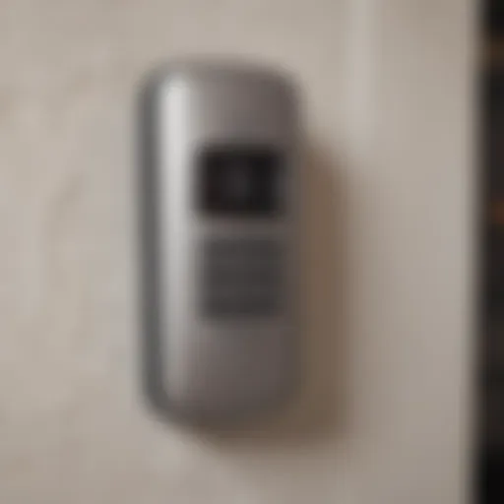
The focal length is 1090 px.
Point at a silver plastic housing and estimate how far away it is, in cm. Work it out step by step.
Location: (181, 228)
Edge pixels: (211, 66), (217, 417)
Apparent span = √((217 - 211)² + (417 - 66)²) = 351 px
Actual span ≈ 14.5 cm
Depth = focal length × actual span / apparent span = 1090 × 14.5 / 351 = 45.0 cm
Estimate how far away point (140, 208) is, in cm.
46.5
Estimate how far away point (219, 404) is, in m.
0.45
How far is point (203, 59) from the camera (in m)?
0.48
